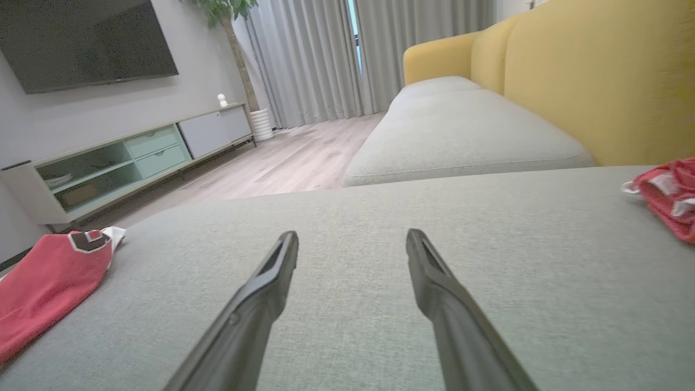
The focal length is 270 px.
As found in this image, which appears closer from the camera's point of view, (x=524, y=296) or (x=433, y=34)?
(x=524, y=296)

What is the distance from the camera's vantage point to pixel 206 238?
15.62 inches

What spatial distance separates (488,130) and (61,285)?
2.805ft

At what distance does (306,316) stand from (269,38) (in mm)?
4141

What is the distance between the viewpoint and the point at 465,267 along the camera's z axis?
0.778ft

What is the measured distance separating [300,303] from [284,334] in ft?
0.099

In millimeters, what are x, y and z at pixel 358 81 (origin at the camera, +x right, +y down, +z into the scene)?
(132, -1761, 3448)

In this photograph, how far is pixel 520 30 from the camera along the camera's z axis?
1.056 m

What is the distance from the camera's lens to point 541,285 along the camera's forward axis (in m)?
0.206

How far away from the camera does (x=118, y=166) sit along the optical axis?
1757mm

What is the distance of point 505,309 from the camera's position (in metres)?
0.195

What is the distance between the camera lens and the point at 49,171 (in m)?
1.607

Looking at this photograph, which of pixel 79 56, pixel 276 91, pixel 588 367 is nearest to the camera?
pixel 588 367

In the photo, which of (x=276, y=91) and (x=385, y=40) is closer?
(x=385, y=40)

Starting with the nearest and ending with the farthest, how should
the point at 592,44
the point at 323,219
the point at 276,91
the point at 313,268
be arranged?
the point at 313,268, the point at 323,219, the point at 592,44, the point at 276,91

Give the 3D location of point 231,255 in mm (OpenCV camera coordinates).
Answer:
(-146, 48, 337)

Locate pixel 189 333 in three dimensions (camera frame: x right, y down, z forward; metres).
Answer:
(-0.145, 0.107, 0.243)

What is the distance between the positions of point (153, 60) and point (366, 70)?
89.26 inches

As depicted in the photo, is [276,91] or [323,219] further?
[276,91]

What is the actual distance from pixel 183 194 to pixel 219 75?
5.884 feet

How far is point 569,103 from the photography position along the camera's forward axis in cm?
66.2

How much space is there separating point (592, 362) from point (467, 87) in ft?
5.672

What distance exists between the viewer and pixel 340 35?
3232mm
